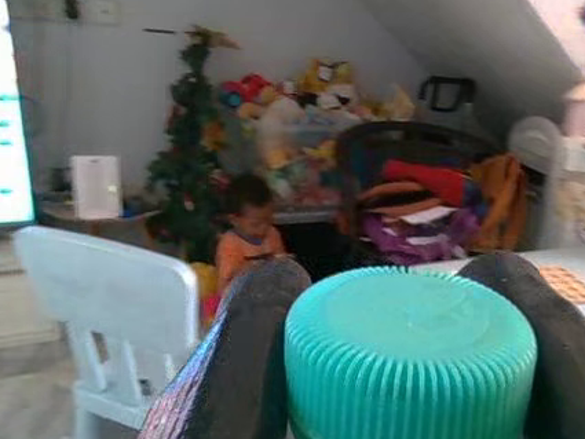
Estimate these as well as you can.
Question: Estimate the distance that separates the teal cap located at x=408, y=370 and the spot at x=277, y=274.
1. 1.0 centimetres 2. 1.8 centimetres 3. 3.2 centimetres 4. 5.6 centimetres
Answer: 3.

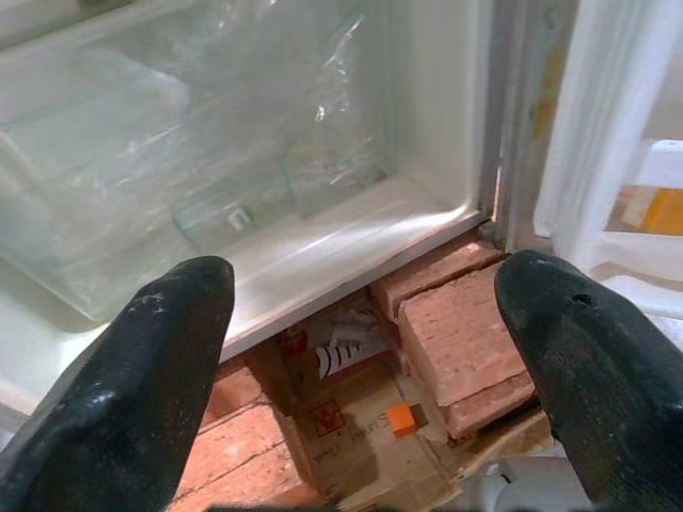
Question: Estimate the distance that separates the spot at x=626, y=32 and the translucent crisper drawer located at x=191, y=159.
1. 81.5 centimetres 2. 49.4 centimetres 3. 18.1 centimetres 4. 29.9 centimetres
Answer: 4.

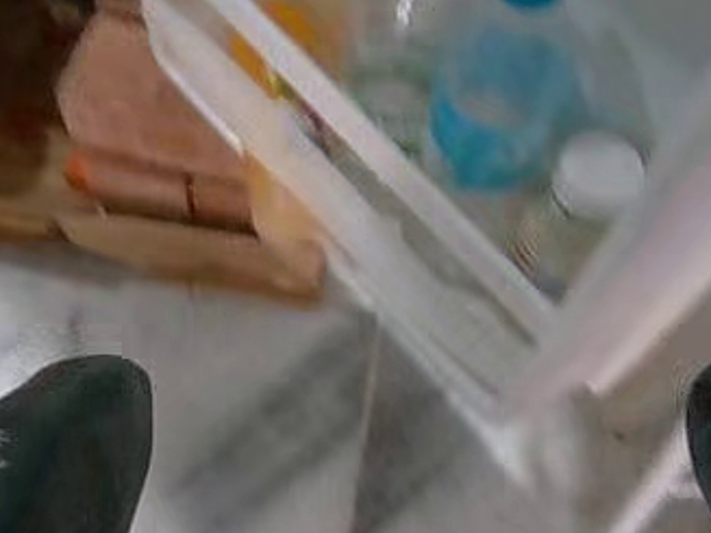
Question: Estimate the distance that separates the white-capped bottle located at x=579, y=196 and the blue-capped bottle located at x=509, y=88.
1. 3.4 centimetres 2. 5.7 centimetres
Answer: 2.

